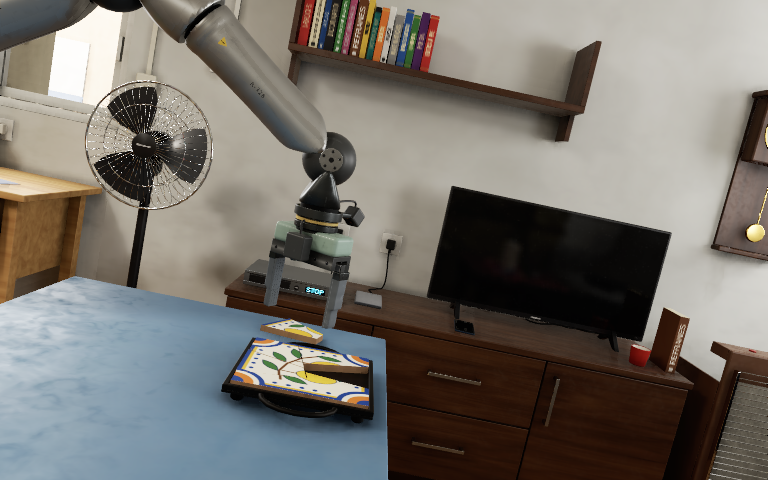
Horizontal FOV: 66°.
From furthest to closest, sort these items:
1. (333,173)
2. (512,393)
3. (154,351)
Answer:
1. (512,393)
2. (333,173)
3. (154,351)

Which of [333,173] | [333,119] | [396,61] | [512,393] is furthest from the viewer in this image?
[333,119]

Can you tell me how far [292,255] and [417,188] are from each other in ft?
5.322

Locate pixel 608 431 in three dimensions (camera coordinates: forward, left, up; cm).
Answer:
(202.9, -77.3, -65.9)

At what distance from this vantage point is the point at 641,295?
227.0 centimetres

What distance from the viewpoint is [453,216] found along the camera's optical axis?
7.306 ft

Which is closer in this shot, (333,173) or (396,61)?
(333,173)

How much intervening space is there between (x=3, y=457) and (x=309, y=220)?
460 mm

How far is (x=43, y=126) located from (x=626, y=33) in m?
2.351

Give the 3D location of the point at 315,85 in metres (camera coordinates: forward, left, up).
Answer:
(2.349, 0.273, 0.615)

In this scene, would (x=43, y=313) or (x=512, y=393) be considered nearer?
(x=43, y=313)

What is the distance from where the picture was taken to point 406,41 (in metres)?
2.141

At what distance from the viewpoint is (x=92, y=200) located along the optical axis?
2.407 metres

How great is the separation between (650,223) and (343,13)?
58.32 inches

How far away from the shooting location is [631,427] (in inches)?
79.83

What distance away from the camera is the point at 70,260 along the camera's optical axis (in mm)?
2343

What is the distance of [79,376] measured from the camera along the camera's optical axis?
0.607 meters

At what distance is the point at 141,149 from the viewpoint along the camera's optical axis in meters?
1.883

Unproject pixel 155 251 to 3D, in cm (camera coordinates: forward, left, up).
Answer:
(243.5, 94.4, -4.7)

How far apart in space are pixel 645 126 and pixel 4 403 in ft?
7.843

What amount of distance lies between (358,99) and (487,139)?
54.3 cm

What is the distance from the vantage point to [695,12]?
2316mm
